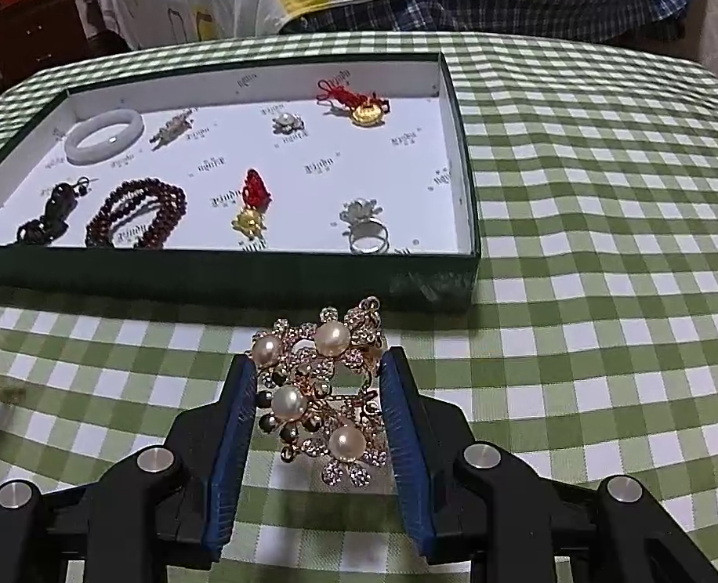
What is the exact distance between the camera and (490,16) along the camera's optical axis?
2.339 feet

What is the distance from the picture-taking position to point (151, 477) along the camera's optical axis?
2.78 inches

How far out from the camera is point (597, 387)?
17.8cm

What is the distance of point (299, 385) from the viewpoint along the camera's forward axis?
0.124m

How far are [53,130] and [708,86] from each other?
26.09 inches

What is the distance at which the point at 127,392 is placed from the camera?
0.187m

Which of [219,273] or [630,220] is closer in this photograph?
[219,273]

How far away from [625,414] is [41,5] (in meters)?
2.361

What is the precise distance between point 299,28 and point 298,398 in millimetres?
541

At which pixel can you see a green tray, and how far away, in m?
(227, 266), 0.194 m

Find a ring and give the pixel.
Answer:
[367,226]

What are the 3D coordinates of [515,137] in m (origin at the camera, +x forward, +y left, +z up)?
(0.301, -0.107, 0.101)

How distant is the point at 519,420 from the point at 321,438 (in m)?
0.089

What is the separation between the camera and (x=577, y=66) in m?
0.414

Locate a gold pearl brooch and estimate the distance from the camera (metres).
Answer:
(324, 390), 0.122 metres

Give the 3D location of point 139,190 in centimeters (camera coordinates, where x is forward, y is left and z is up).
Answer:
(26.6, 13.2, 6.0)

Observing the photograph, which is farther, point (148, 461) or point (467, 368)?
point (467, 368)

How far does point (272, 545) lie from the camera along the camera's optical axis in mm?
146

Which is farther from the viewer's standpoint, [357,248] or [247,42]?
[247,42]

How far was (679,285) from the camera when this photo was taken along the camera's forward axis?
208 millimetres
